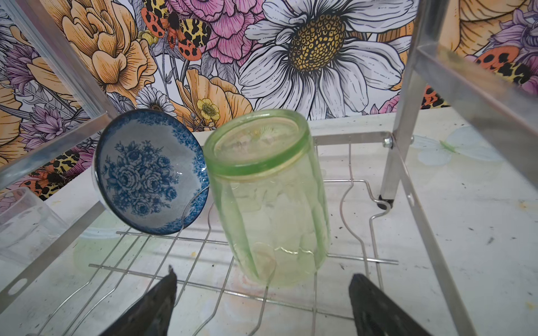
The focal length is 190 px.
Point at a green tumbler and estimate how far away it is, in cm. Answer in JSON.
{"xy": [266, 182], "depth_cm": 9.2}
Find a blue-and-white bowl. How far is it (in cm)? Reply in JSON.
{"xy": [150, 175], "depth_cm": 22.3}
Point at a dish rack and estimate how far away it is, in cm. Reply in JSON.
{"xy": [462, 85], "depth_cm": 8.2}
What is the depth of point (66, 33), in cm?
46.2
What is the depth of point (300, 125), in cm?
10.3
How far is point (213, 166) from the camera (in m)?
0.097
